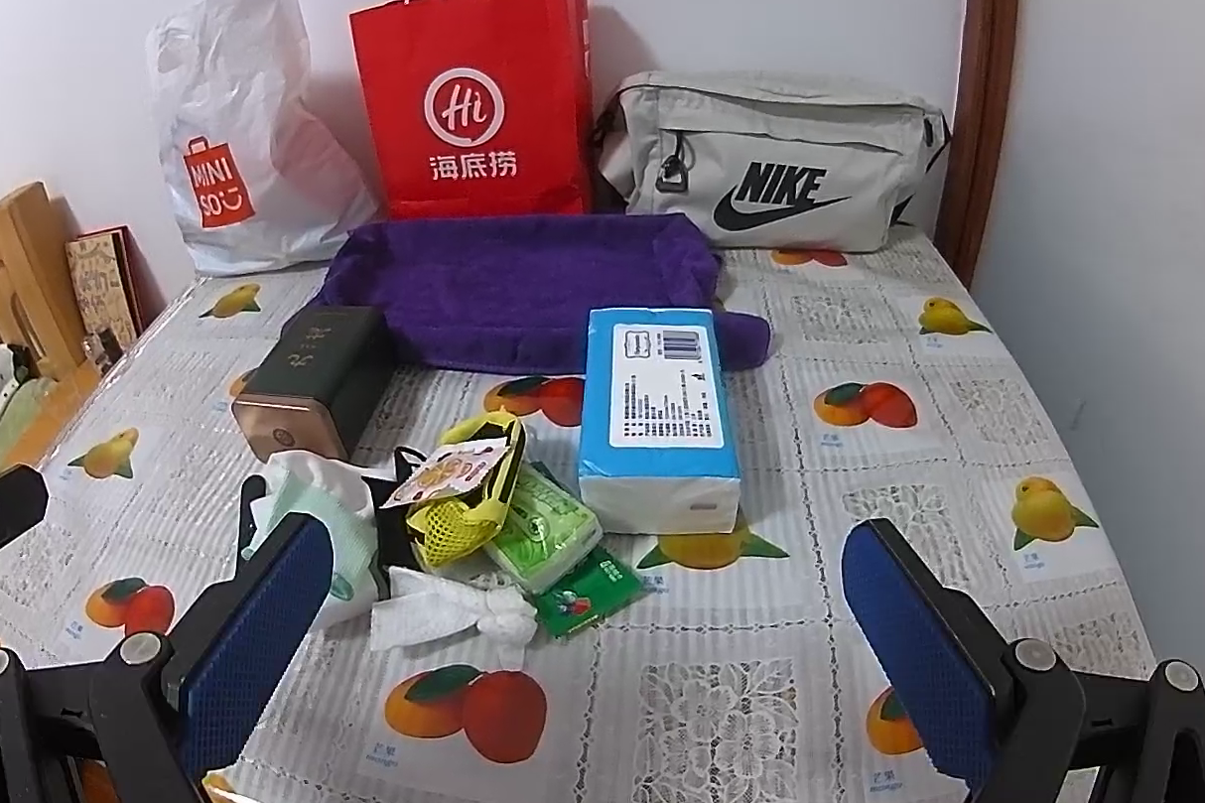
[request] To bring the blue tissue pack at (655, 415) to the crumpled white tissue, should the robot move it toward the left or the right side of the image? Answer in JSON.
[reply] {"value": "left"}
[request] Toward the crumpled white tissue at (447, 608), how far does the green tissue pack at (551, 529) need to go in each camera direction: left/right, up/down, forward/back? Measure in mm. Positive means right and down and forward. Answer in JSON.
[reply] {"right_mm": -55, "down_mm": 42, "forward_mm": -16}
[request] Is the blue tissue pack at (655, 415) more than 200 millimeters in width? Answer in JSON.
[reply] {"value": false}
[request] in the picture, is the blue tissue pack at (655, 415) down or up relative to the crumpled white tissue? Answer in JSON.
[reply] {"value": "up"}
